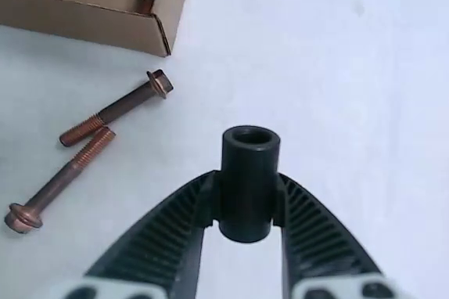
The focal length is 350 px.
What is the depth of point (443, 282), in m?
0.22
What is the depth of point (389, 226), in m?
0.23
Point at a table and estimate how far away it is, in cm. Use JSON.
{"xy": [352, 62], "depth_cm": 24.8}
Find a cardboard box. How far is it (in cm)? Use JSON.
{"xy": [94, 19], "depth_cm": 20.2}
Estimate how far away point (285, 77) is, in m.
0.24
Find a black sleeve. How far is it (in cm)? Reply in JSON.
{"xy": [250, 149], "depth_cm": 11.5}
